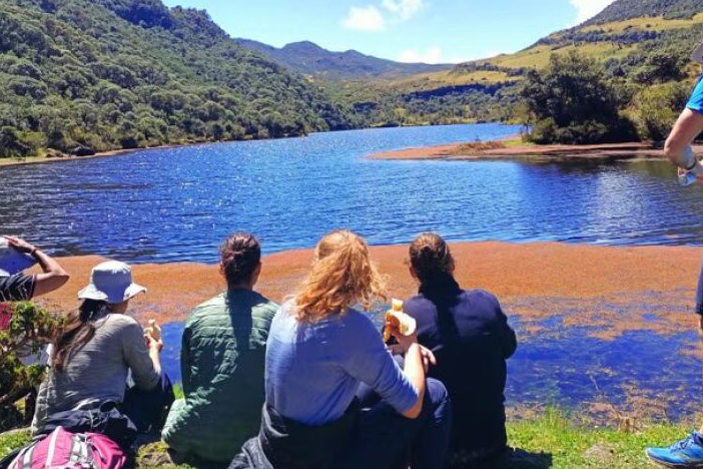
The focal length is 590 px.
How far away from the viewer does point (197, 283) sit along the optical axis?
15.1m

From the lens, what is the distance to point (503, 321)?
4.30 m

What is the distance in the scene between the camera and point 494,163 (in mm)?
47395

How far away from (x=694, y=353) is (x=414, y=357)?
6.87 m

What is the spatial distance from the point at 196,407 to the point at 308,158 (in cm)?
6345

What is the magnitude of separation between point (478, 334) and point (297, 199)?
91.8ft

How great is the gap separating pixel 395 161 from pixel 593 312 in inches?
1785

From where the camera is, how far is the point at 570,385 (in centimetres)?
772

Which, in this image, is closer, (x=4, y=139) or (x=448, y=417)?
(x=448, y=417)

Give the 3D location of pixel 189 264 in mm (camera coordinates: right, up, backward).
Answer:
(-4867, -887, -17709)

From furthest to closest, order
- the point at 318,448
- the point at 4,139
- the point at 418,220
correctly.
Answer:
1. the point at 4,139
2. the point at 418,220
3. the point at 318,448

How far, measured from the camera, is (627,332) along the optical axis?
968 cm

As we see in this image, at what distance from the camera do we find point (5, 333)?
9.31 ft

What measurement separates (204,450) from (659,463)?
10.8 feet

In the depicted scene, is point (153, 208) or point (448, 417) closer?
point (448, 417)

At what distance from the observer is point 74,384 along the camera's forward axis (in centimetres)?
434

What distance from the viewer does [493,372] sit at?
14.0 ft

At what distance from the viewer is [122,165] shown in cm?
6371

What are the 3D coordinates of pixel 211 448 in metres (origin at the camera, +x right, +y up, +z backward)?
(-1.02, -1.55, -4.30)

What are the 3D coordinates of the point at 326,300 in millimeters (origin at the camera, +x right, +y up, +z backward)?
(-129, -340, -3082)

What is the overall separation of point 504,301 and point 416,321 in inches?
330

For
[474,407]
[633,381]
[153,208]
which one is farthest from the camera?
[153,208]

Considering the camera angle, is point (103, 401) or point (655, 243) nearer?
point (103, 401)
